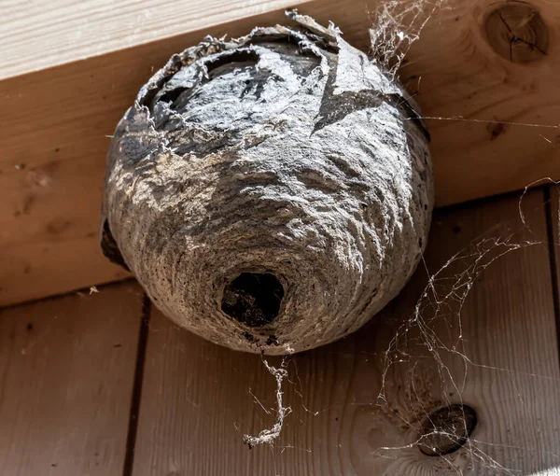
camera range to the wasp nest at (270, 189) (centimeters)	51.0
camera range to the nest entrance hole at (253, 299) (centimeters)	50.8
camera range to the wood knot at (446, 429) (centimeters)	54.0
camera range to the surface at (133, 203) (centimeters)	53.3
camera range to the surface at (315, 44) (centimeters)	56.4
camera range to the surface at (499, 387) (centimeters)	54.1
